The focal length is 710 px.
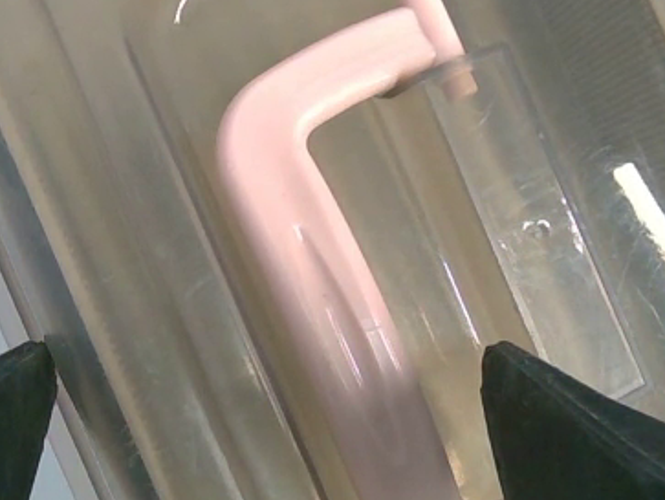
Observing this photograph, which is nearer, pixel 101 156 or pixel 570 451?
pixel 570 451

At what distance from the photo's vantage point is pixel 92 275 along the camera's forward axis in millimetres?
129

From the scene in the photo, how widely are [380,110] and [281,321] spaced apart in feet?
0.184

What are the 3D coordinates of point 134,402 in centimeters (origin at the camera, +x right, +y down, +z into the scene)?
(-3.7, 2.8, 12.9)

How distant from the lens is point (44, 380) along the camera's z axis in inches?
5.52

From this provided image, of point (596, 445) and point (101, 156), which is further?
point (101, 156)

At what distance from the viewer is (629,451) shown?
0.091m

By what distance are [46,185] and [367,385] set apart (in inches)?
2.75

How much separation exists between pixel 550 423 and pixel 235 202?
65mm

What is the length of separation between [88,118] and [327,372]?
6.6 centimetres

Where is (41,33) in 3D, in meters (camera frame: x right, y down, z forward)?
(-0.056, -0.042, 0.134)

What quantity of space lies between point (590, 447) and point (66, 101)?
4.26 inches

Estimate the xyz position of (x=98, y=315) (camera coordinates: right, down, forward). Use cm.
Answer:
(-4.4, 1.2, 12.9)

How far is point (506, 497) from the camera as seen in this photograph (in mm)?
137

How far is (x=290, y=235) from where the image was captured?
129mm

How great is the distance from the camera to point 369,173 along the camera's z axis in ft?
0.529

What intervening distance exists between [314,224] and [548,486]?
0.194ft

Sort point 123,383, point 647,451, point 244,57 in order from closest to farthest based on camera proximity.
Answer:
1. point 647,451
2. point 123,383
3. point 244,57

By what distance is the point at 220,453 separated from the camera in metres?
0.132

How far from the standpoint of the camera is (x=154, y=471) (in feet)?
0.419

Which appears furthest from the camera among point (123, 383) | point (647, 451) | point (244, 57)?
point (244, 57)

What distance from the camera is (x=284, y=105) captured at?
0.432 feet

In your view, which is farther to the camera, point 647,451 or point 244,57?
point 244,57
